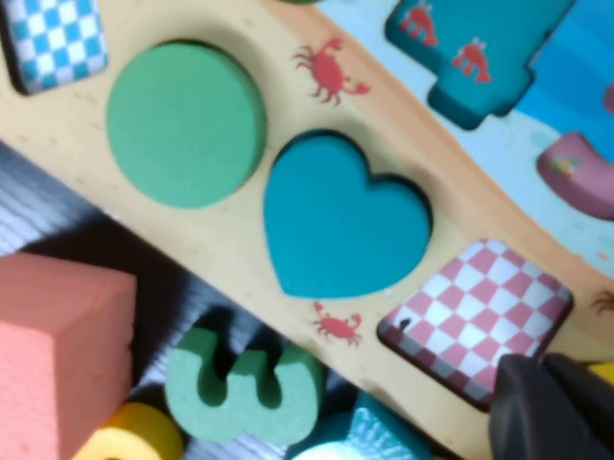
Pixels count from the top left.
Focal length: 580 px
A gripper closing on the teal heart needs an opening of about 2.7cm.
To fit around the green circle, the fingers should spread 2.6cm.
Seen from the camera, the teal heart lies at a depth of 9.5cm.
